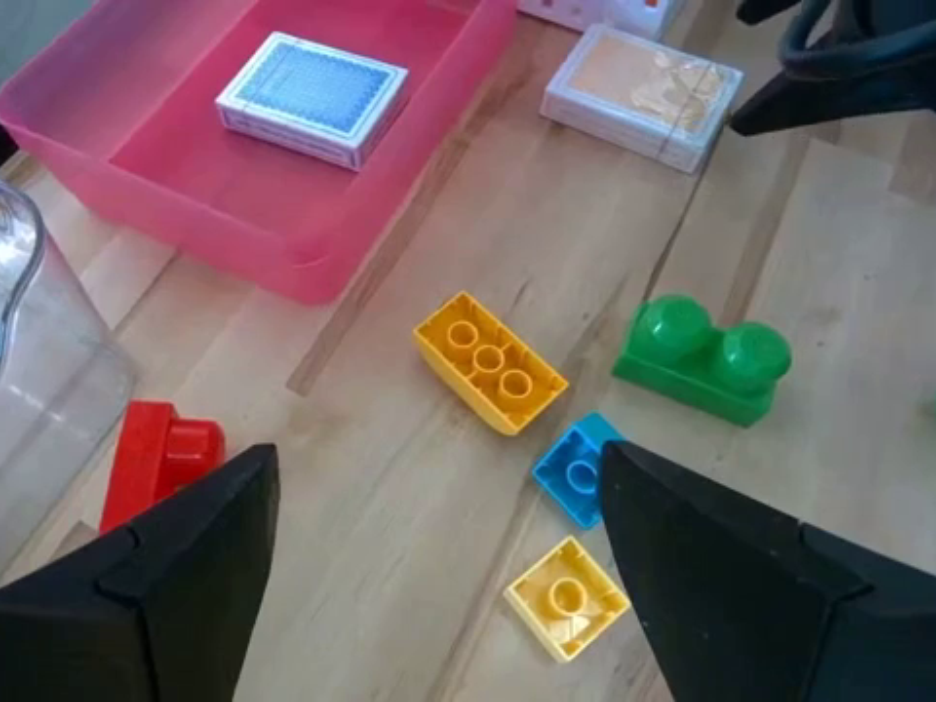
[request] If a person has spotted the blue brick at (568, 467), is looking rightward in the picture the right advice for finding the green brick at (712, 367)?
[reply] yes
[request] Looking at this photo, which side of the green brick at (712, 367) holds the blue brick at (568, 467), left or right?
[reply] left
